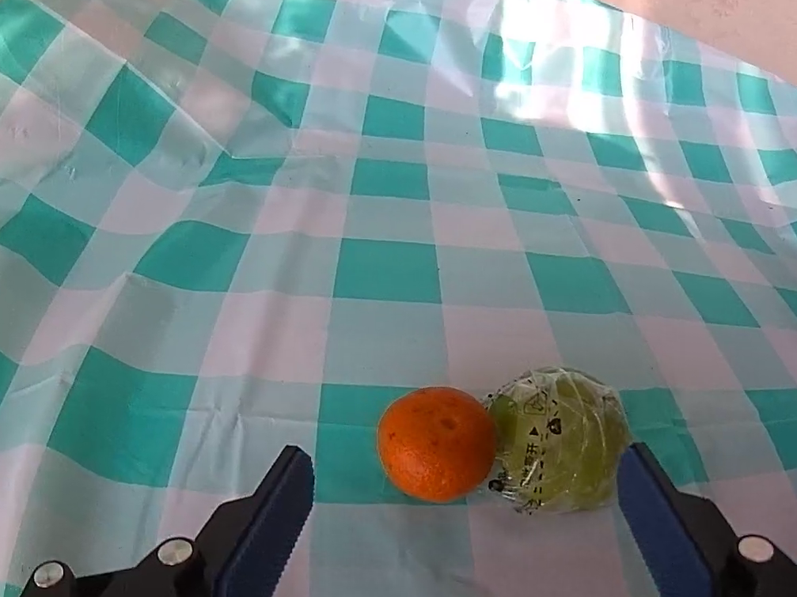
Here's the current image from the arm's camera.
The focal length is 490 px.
Order the teal-and-white checked plastic cloth and the round orange tangerine by distance to the camera: which is closest? Answer: The round orange tangerine.
would the round orange tangerine be more than 0.03m across
Return a boolean. Answer: True
What's the straight distance from the round orange tangerine at (438, 453) over to the teal-and-white checked plastic cloth at (391, 275)? Answer: 0.135m.
